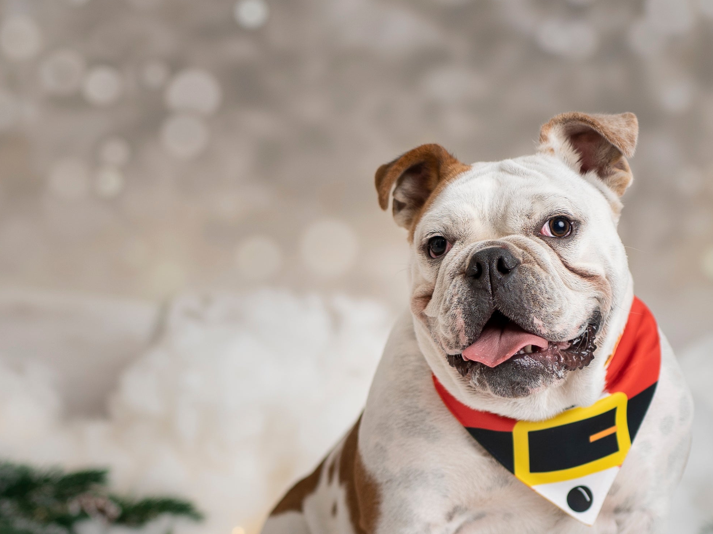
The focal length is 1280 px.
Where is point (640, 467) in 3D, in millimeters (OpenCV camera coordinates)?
(438, 310, 1943)

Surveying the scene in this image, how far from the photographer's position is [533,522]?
6.37ft

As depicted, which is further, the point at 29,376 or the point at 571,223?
the point at 29,376

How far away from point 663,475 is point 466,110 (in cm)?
232

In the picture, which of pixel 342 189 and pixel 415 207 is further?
pixel 342 189

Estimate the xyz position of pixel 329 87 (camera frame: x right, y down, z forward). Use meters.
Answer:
(-0.08, -0.57, 4.17)

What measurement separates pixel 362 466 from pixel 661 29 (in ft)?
8.50

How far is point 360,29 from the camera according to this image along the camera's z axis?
4.17 m

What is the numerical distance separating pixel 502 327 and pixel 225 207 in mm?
2513

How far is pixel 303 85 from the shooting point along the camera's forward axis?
4173 millimetres

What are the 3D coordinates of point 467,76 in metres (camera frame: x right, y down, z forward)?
(0.36, -0.61, 4.16)

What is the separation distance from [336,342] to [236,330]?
29 centimetres

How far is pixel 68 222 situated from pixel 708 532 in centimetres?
222

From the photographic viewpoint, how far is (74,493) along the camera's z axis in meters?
3.36

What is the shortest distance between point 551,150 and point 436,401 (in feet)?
1.38

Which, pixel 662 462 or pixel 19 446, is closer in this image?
pixel 662 462

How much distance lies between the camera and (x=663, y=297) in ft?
13.5

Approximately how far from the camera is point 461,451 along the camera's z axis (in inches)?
74.2

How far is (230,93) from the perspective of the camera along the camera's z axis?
4178 millimetres

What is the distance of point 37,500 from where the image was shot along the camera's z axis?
11.0ft

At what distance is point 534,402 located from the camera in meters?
1.82
